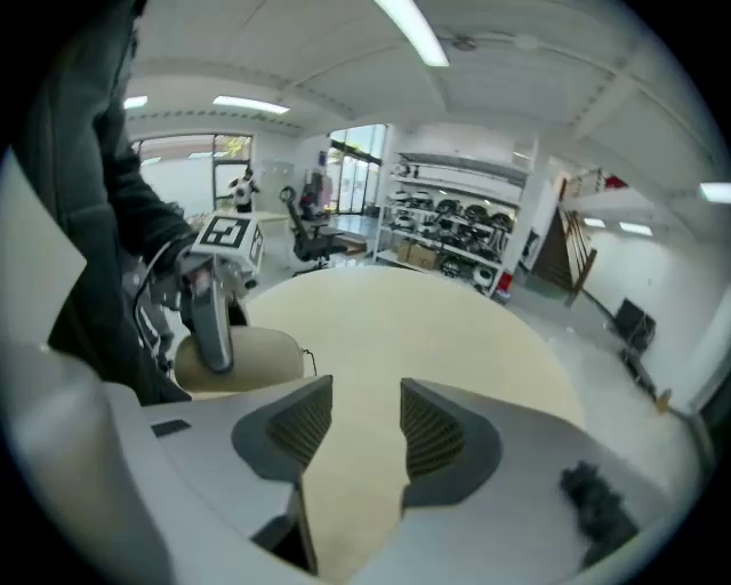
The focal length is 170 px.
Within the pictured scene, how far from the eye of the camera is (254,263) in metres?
0.206

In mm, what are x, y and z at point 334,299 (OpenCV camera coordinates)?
(-110, 19, 535)

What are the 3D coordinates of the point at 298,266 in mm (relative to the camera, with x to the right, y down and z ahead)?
(-1086, -419, 2525)

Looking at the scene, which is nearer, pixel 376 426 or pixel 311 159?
pixel 376 426

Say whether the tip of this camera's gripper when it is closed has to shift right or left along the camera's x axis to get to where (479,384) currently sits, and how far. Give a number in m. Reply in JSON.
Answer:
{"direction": "right", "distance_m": 0.247}

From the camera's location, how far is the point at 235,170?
2.990m

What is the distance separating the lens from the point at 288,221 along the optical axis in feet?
7.048

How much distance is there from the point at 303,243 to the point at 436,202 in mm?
2102

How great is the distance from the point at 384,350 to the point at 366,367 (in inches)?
2.65

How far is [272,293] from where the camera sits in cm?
51.8

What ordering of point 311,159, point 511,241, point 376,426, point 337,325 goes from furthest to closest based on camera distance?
1. point 311,159
2. point 511,241
3. point 337,325
4. point 376,426

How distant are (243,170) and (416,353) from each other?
528.0cm

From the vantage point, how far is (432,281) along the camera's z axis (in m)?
0.743

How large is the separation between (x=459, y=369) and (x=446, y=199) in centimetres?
254.6

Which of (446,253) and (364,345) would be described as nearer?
(364,345)

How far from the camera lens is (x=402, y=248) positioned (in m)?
2.672

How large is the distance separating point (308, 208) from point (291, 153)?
5.291 ft

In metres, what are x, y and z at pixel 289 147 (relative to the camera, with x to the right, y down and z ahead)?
(-2.080, -3.821, 3.458)

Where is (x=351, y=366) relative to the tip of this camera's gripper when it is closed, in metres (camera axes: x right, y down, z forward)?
(-0.029, 0.095, 0.228)

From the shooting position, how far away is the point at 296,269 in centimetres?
245.7

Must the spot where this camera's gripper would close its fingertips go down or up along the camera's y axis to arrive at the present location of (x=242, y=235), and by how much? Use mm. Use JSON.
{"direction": "up", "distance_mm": 121}

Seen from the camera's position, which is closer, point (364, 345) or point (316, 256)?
point (364, 345)

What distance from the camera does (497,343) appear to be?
1.424 feet

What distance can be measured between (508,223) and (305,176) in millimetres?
5017

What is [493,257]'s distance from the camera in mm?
2028

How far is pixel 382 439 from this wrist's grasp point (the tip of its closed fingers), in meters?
0.202

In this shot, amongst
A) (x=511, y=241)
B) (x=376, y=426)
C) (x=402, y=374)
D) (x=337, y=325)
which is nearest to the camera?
(x=376, y=426)
